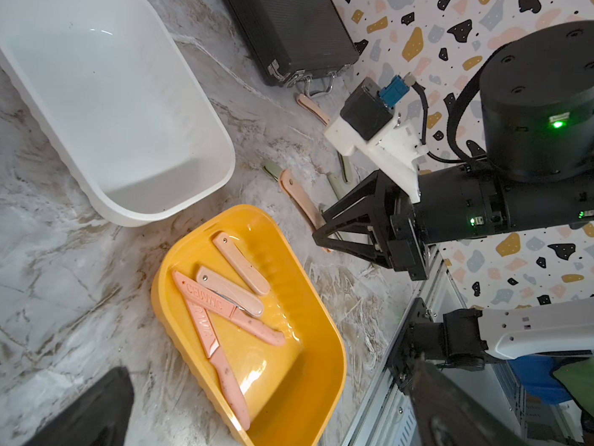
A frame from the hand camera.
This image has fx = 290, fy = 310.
Operator: Along the approach axis only, how far from the fingertips to the pink folding fruit knife @ (298,199)? No need to be exact.
Robot: Approximately 0.37 m.
Operator: Please say distance from gripper finger tip until the white storage box @ (100,85). No need to be exact.
Robot: roughly 0.35 m
Operator: teleop check: sideways distance from claw to the pink folding fruit knife @ (298,199)? No need to be exact.
Robot: 0.04 m to the right.
